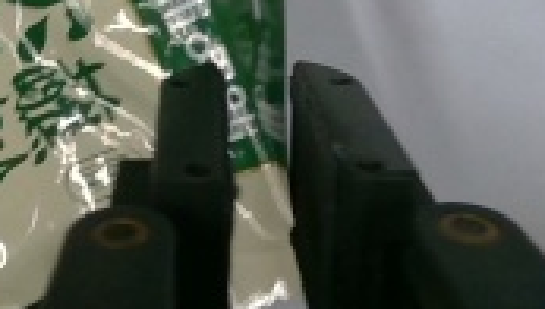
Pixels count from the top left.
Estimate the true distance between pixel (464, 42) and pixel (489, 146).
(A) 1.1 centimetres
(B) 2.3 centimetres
(B)
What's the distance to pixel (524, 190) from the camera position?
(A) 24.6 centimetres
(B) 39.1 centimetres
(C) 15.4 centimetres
(C)
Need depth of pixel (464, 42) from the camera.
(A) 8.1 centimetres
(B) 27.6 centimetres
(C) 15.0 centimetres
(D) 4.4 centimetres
(C)
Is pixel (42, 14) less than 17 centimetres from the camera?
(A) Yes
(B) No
(A)
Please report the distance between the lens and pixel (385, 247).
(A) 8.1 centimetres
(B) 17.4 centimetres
(A)
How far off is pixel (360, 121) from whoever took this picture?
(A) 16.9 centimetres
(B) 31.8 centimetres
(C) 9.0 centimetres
(C)
